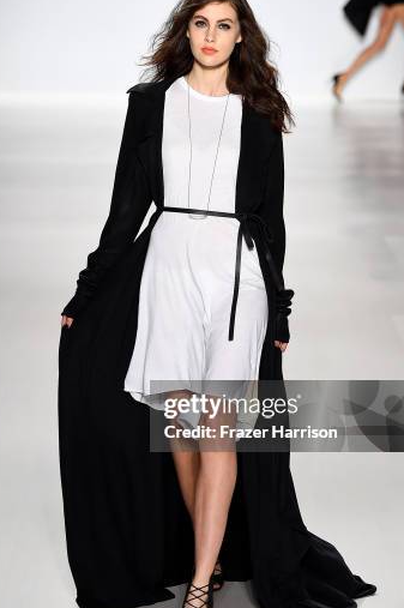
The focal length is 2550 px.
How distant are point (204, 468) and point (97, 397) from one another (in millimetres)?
294

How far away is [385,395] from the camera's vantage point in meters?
8.50

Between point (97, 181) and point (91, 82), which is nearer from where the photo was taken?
point (97, 181)

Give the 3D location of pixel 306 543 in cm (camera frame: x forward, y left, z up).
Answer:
(558, -23, -52)

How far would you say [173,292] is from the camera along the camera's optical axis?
5.20 metres

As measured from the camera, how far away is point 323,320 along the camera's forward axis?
10015 millimetres

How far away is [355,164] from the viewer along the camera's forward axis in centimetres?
1801

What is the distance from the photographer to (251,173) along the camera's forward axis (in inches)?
208

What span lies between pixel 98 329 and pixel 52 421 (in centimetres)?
231

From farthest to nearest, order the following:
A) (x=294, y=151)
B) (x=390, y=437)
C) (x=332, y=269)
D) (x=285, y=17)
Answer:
(x=285, y=17), (x=294, y=151), (x=332, y=269), (x=390, y=437)

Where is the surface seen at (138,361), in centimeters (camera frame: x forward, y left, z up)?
(533, 13, -12)

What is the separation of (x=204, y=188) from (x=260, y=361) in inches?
16.8

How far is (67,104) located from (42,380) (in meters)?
19.0

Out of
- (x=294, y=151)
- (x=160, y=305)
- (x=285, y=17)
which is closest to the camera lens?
(x=160, y=305)

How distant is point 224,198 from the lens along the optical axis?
17.2 ft

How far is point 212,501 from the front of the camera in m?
5.27

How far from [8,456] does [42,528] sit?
0.85 m

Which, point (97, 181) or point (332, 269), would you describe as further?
point (97, 181)

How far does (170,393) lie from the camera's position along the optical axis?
5.26 metres

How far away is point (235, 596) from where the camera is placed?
570 centimetres

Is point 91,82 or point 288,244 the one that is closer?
point 288,244

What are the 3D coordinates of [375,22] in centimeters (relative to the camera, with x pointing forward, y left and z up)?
(2961, -202, 327)

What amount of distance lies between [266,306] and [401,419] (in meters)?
2.77
